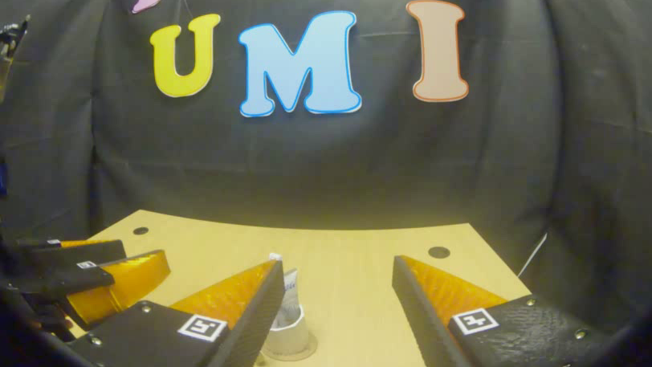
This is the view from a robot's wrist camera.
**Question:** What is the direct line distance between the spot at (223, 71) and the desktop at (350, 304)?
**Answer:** 76.8 centimetres

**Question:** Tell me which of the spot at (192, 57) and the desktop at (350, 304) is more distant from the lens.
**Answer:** the spot at (192, 57)

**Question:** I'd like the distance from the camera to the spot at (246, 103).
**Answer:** 68.8 centimetres

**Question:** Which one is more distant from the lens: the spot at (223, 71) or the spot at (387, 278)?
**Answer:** the spot at (223, 71)

